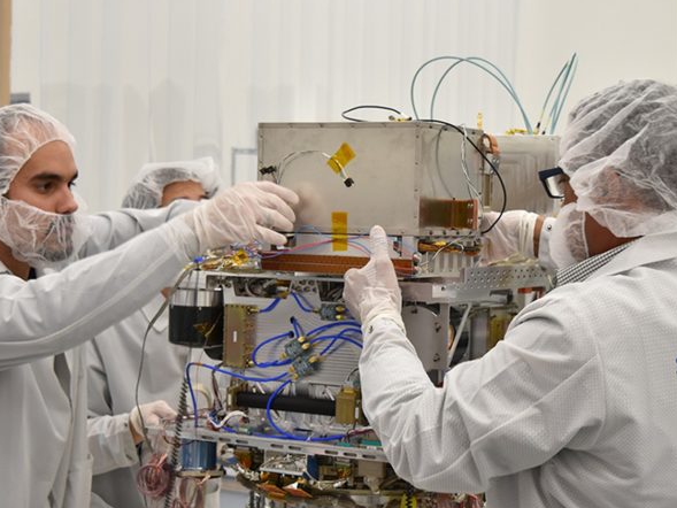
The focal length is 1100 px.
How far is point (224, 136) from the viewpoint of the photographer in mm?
3901

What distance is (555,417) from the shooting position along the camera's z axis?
1.35 metres

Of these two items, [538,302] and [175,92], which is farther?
[175,92]

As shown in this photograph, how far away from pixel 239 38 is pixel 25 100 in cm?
100

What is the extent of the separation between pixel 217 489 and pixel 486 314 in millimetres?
821

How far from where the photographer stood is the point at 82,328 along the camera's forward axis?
1.79 meters

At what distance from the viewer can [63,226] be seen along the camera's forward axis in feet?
6.92

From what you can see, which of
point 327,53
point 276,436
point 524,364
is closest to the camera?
point 524,364

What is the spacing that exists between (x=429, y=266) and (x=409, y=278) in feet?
0.12

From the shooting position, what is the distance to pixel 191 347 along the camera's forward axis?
6.12ft

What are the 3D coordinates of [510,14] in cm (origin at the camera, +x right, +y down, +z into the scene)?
(83, -115, 532)

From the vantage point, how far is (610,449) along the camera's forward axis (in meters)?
1.37

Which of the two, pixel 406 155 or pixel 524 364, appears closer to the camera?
pixel 524 364

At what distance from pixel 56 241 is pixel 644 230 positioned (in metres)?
1.13

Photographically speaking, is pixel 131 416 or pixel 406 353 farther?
pixel 131 416

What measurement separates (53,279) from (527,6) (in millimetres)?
5253

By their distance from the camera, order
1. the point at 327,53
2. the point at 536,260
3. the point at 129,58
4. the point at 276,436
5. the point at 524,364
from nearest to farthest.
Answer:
1. the point at 524,364
2. the point at 276,436
3. the point at 536,260
4. the point at 129,58
5. the point at 327,53

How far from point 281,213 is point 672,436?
668 mm

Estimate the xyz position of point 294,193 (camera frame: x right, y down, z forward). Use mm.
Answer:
(-68, -94, 1720)

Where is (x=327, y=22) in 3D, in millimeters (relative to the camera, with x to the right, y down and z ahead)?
(-45, -905, 4342)

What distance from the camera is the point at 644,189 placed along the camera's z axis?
150cm

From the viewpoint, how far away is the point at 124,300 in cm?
179

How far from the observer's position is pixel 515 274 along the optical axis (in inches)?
83.8
